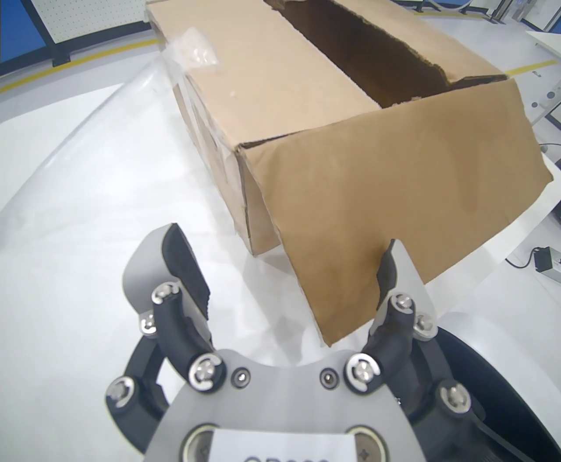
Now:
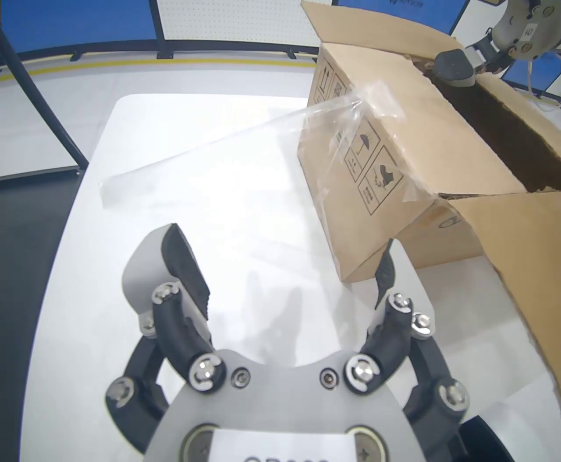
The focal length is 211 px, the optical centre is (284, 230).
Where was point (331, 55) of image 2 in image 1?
[153, 16]
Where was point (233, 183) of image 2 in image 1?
[123, 185]
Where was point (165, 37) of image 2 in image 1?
[55, 41]
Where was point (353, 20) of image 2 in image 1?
out of view
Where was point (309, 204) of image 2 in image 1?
[209, 185]
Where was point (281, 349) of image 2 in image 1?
hidden
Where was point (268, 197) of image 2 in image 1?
[163, 190]
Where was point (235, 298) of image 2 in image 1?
hidden
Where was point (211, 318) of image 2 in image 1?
[123, 332]
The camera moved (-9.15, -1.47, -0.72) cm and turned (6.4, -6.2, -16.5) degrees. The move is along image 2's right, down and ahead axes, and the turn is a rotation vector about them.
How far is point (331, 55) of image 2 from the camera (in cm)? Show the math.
In image 1: (153, 16)
Lens distortion: too large to triangulate
Depth ≈ 21.2 cm
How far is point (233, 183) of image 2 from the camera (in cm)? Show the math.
In image 1: (123, 185)
Lens distortion: too large to triangulate
Depth ≈ 31.5 cm
